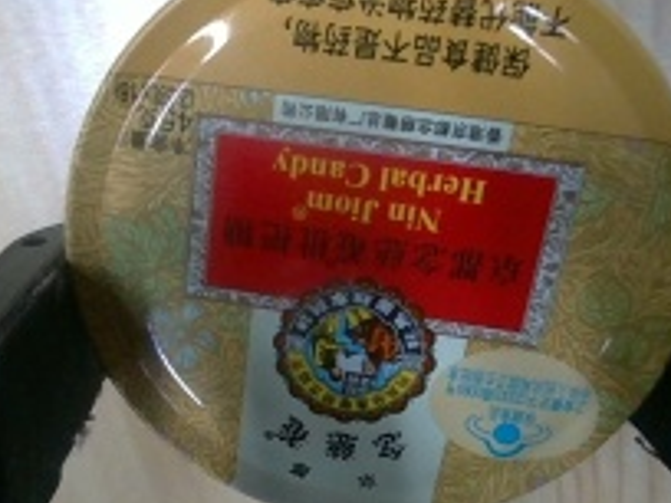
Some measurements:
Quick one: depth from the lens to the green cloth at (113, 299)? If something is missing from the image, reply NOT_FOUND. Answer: NOT_FOUND
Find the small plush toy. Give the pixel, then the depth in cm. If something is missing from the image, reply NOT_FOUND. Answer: NOT_FOUND
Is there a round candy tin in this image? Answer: yes
